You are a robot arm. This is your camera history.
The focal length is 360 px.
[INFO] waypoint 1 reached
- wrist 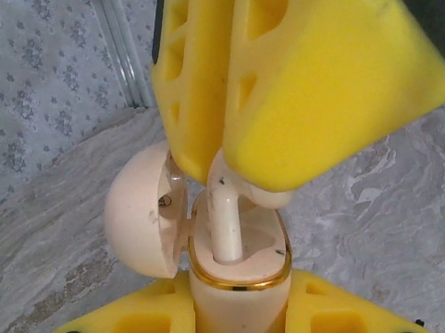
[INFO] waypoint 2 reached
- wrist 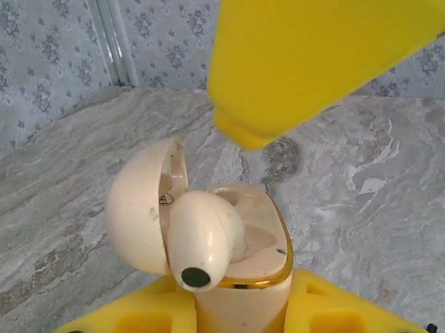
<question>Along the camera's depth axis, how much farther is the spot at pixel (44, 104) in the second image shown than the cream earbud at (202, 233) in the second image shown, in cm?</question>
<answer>56.3</answer>
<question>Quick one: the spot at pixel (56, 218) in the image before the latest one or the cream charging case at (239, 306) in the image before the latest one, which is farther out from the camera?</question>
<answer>spot at pixel (56, 218) in the image before the latest one</answer>
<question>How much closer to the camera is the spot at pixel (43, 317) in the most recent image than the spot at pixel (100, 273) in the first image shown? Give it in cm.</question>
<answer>8.8</answer>
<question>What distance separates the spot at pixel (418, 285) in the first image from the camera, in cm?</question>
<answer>30.8</answer>
